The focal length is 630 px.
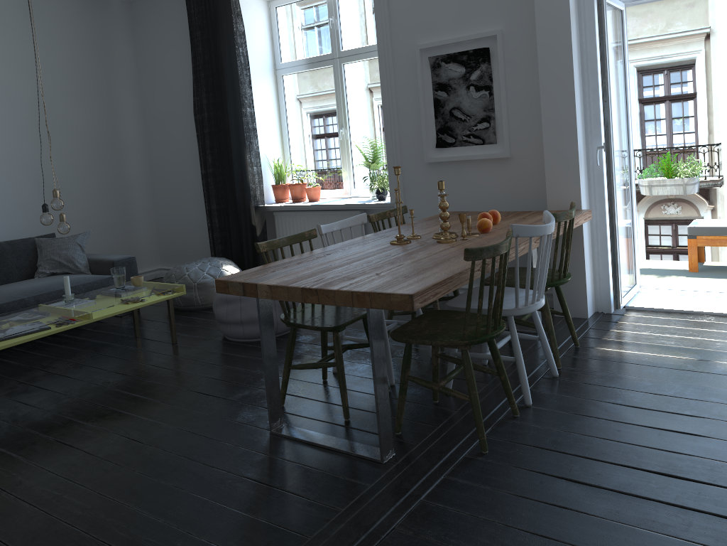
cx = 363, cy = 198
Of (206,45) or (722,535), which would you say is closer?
(722,535)

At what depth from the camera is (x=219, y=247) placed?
6.09 m

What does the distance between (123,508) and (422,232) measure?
2058mm

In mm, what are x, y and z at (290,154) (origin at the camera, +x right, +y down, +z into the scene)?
(-730, -438, 6274)

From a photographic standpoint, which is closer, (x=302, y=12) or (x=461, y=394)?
(x=461, y=394)

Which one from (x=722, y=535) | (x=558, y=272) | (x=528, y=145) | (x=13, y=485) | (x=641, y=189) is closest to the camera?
(x=722, y=535)

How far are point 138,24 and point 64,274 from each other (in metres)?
2.79

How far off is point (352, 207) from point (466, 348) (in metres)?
2.85

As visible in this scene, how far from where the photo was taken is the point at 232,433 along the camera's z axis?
2.84 meters

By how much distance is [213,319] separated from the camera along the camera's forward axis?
4.89 m

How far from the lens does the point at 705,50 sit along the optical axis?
35.7 ft

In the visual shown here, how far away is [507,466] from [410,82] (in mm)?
3131

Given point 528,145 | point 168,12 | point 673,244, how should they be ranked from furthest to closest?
point 673,244 → point 168,12 → point 528,145

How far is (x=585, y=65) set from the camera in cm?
404

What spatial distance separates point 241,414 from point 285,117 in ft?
12.2

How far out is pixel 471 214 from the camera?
428cm

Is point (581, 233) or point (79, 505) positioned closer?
point (79, 505)

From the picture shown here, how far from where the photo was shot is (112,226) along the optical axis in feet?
21.2

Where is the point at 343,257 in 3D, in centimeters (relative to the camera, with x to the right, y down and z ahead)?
(-10, 29, 305)

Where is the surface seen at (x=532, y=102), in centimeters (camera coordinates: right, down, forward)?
(116, -66, 430)

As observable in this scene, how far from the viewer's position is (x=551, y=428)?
103 inches

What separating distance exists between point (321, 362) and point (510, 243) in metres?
1.09

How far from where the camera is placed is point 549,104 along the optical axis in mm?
4036
